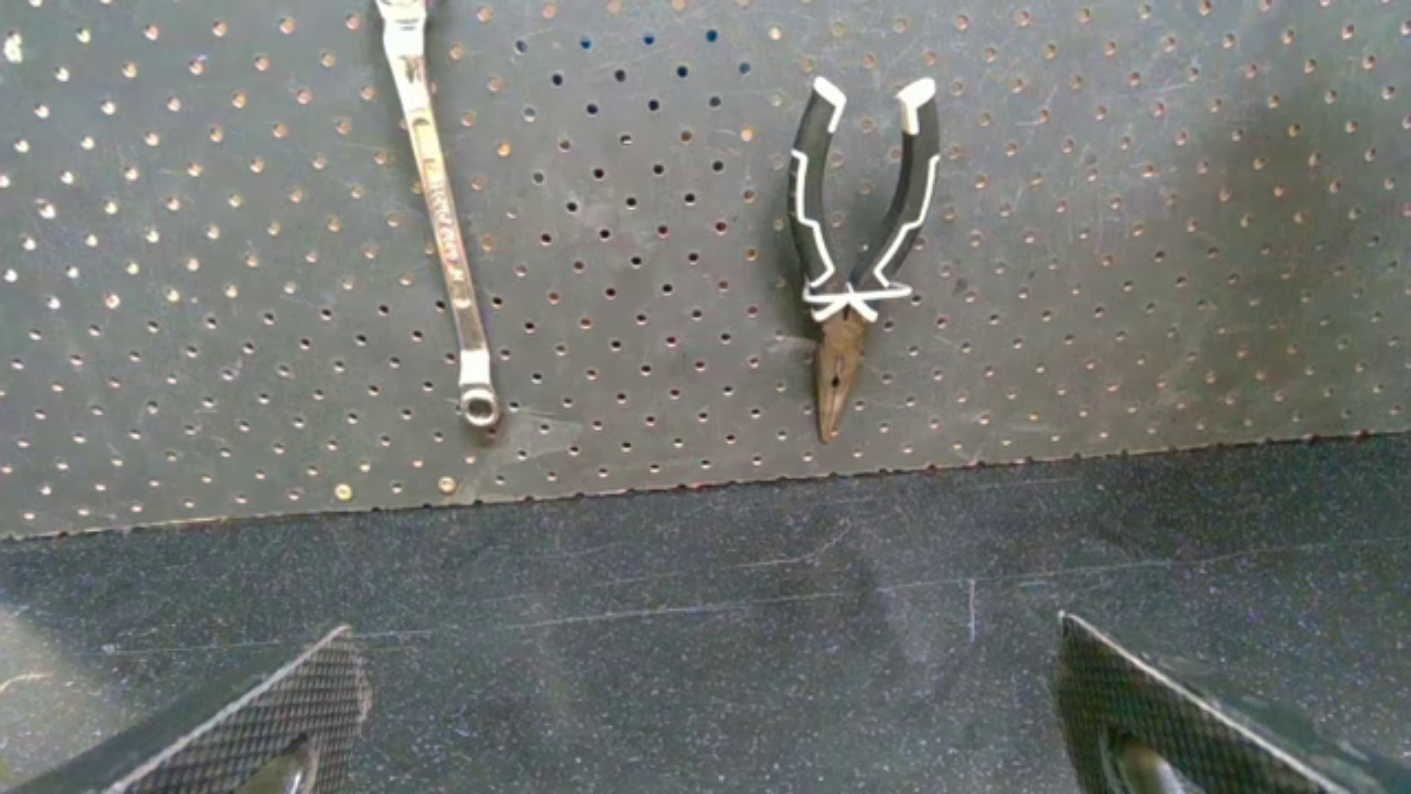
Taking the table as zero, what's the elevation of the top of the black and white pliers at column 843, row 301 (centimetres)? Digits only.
18.5
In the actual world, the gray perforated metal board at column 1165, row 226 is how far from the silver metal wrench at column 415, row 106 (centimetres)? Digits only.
33.4
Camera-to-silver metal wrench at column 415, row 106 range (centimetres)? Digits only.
27.9
